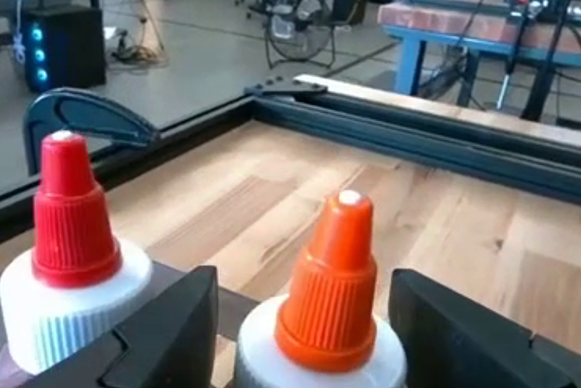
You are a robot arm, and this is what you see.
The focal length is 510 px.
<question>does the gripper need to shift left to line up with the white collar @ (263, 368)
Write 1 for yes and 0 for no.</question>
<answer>1</answer>
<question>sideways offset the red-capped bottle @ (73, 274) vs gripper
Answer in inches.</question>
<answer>Best guess: 1.8 inches left.</answer>
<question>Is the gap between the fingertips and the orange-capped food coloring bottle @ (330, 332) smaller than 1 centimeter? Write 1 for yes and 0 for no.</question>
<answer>0</answer>
